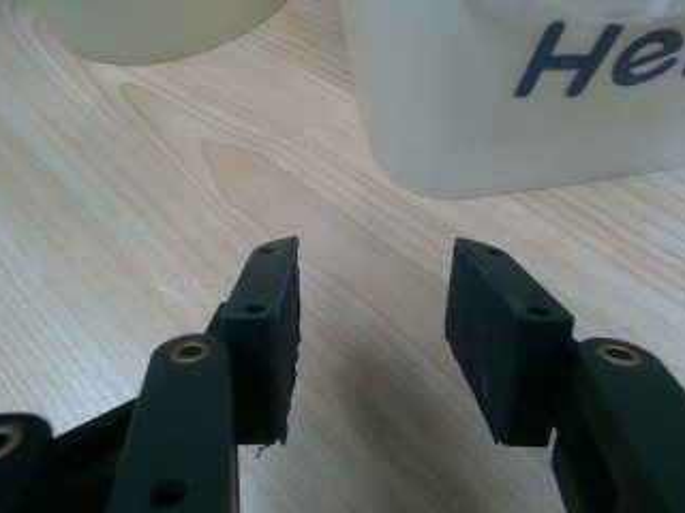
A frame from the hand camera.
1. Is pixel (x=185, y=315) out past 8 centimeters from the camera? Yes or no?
yes
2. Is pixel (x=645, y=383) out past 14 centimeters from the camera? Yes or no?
no
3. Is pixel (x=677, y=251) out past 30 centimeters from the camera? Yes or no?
no
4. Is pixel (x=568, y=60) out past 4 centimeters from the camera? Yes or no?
yes
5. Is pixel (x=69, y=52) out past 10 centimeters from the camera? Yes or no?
yes
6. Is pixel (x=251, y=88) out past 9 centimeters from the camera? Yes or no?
yes
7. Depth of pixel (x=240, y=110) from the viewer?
The estimated depth of pixel (x=240, y=110) from the camera is 18.5 centimeters.
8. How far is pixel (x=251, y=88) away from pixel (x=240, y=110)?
Measured in 3D, the distance from pixel (x=251, y=88) to pixel (x=240, y=110) is 1.3 centimeters.
